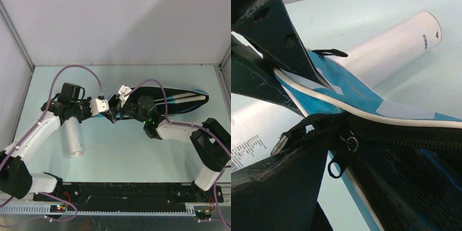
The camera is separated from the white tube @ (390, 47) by 39.2 centimeters.
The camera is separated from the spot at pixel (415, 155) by 12.5 centimeters.
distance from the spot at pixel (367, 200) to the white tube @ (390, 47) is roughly 31.3 centimeters
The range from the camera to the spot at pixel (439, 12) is 52.1 centimeters.
